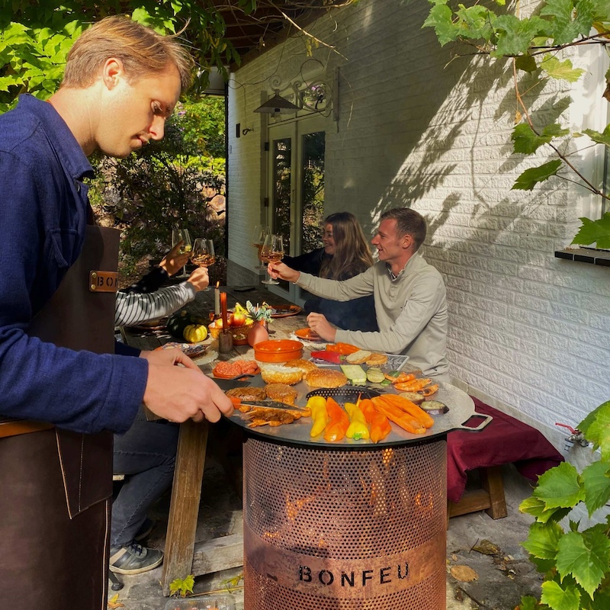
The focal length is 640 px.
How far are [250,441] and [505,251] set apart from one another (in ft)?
8.35

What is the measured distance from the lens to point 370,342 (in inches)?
153

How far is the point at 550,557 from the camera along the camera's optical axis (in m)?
2.09

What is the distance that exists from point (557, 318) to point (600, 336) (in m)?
0.35

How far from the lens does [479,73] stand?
177 inches

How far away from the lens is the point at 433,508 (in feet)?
7.59

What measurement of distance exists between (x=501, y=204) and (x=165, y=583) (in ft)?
9.97

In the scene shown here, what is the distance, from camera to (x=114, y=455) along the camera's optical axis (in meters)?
3.28

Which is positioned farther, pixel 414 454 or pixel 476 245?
pixel 476 245

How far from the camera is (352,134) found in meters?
6.81

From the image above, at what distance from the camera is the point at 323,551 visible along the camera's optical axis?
2.20m

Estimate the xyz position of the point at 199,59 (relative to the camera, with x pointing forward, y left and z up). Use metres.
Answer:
(4.44, 0.73, 1.69)

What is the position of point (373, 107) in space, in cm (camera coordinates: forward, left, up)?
(629, -67, 193)

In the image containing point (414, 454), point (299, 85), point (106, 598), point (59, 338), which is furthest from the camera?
point (299, 85)

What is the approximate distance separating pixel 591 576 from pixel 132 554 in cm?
232

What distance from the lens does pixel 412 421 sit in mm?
2188

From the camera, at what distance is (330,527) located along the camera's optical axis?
2195 millimetres

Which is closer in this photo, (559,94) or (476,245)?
(559,94)

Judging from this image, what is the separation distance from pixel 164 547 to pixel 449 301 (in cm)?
269

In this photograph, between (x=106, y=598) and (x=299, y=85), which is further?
(x=299, y=85)

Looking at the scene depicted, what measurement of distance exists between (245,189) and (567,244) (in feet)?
27.2

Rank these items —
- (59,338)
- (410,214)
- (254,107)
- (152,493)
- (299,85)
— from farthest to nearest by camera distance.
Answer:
(254,107) → (299,85) → (410,214) → (152,493) → (59,338)

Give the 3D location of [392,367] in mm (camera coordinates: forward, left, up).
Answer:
(2893, -393, -283)
